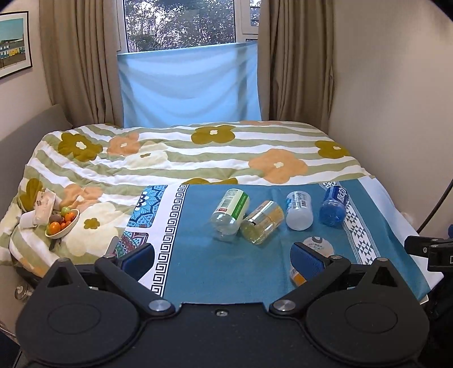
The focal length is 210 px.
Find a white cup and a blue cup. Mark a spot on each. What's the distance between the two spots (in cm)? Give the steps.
White cup: at (299, 210), depth: about 41.5 cm
Blue cup: at (334, 206), depth: about 42.0 cm
Offset in the image plane: about 8.8 cm
Depth offset = 42.0 - 41.5 = 0.5 cm
Total distance = sqrt(offset in the image plane^2 + depth offset^2) = sqrt(8.8^2 + 0.5^2) = 8.8 cm
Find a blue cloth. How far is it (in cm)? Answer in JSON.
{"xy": [226, 266], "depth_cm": 39.0}
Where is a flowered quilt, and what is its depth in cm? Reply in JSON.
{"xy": [198, 153], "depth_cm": 109.2}
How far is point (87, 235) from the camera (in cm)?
66.9
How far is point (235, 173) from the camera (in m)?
0.95
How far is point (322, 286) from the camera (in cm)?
7.0
